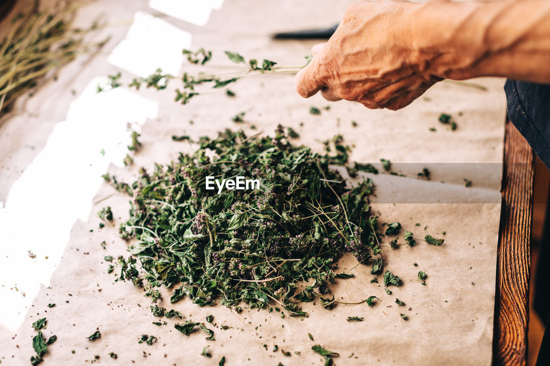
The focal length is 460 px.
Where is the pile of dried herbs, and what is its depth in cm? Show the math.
Pixel: (248, 225)
Edge pixels: (120, 231), (375, 218)
Size in the image = √((375 - 120)² + (231 - 218)²) = 255 px
True size ≈ 26.2 cm
Distance = focal length · true size / size in the image = 460 · 26.2 / 255 = 47.3 cm
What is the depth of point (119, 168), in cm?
58.4
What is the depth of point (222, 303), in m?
0.447
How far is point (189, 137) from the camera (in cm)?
60.4
